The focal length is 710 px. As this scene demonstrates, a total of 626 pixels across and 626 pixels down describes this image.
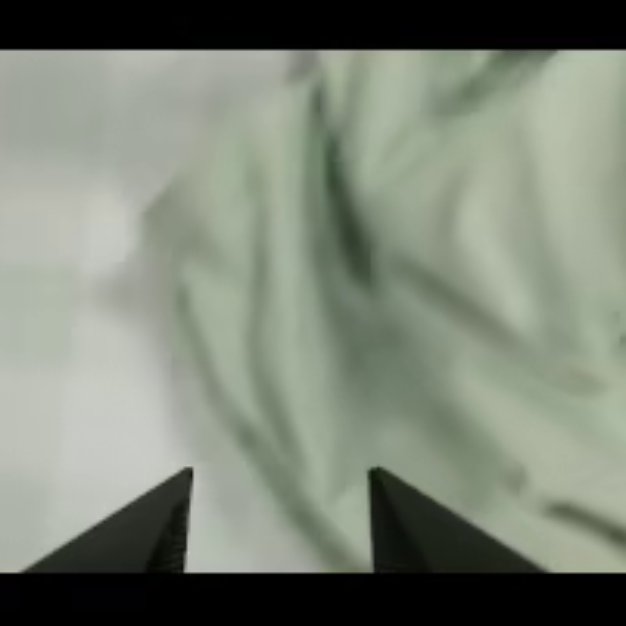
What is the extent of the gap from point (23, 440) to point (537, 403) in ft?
0.745

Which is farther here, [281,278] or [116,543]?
[281,278]

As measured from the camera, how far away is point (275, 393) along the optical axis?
0.305 meters

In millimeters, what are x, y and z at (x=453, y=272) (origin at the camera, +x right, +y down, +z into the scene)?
(63, -18, 328)

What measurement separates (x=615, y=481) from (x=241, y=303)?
0.193m

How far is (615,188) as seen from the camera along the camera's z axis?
35.1cm

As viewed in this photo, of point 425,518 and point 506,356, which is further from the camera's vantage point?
point 506,356

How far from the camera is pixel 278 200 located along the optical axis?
31.6cm

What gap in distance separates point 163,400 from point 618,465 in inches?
8.36

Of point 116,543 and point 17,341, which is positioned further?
point 17,341

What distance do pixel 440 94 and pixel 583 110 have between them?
0.068 m

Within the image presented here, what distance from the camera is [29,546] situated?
27.6 centimetres

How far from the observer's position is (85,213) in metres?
0.298

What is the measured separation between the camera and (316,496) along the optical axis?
0.304 metres

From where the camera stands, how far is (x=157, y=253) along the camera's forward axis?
303 mm

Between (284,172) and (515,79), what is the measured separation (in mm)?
121

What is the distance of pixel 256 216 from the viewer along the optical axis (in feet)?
1.028

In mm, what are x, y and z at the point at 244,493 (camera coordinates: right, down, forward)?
(-29, 77, 300)

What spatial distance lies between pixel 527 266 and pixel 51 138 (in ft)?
0.720

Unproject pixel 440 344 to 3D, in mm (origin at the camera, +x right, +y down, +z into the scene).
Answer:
(58, 14, 328)

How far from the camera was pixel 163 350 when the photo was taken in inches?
11.74
